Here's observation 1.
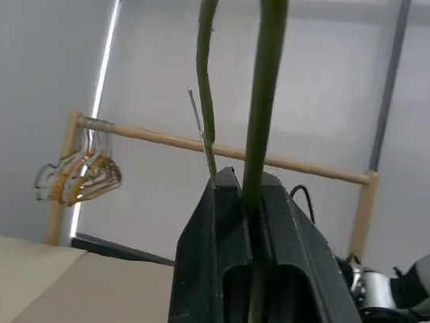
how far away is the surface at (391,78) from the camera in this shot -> 1.081 m
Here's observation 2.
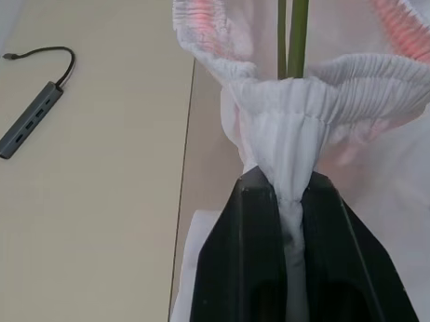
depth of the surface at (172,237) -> 0.307 m
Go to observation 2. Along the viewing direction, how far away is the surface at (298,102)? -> 0.074 m
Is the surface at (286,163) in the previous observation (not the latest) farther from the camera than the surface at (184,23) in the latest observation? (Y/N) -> Y
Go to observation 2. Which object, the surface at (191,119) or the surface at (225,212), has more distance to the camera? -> The surface at (191,119)
